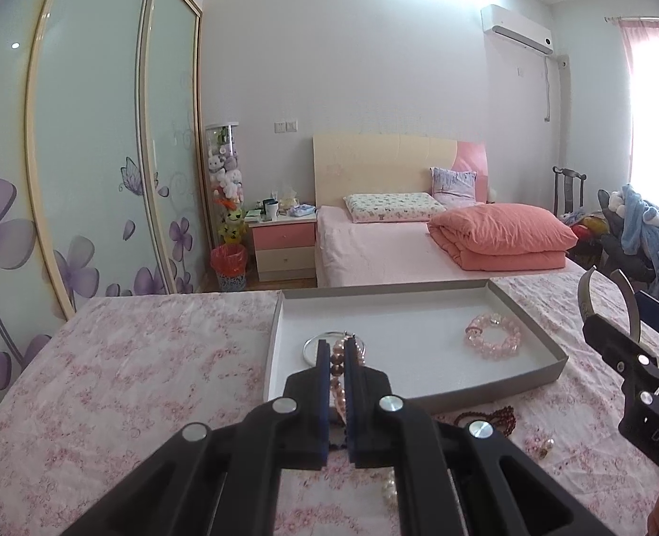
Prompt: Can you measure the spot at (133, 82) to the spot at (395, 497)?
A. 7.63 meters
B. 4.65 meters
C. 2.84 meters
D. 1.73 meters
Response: D. 1.73 meters

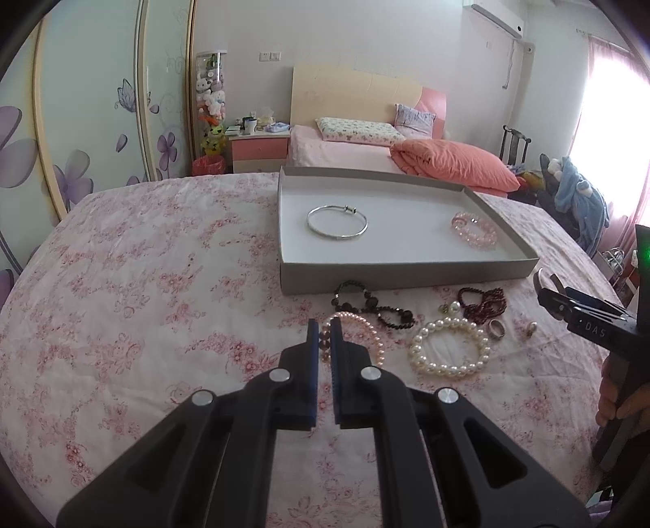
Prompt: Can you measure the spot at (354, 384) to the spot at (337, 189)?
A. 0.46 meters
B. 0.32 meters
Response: B. 0.32 meters

